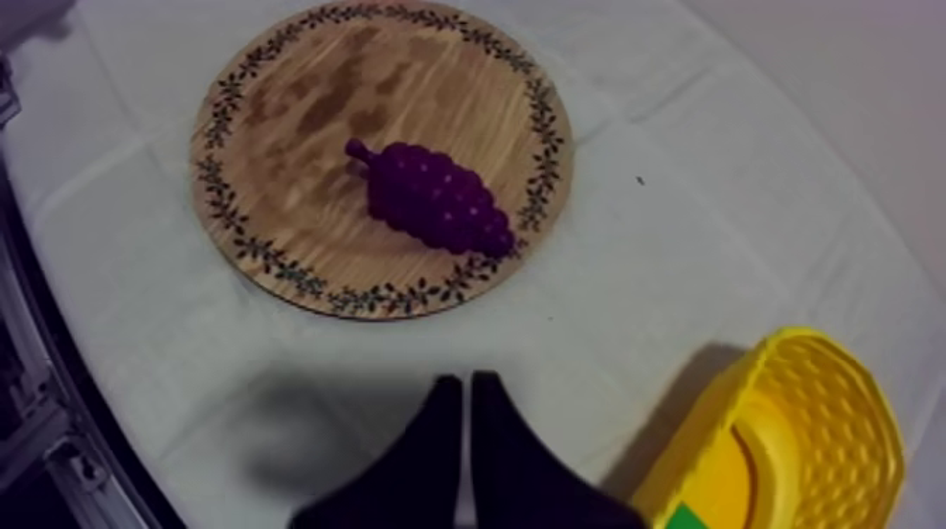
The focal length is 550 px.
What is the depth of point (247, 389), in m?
0.329
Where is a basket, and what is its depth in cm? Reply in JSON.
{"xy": [831, 410], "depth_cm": 34.7}
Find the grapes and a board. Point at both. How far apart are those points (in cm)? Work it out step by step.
Grapes: at (434, 197), depth ≈ 34.7 cm
Board: at (282, 125), depth ≈ 39.8 cm
Difference in the image plane ≈ 14.4 cm
Depth difference = 39.8 - 34.7 = 5.1 cm
Straight-line distance = √(difference in the image plane² + depth difference²) = √(14.4² + 5.1²) = 15.3 cm
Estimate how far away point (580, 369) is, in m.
0.377
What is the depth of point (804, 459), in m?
0.370
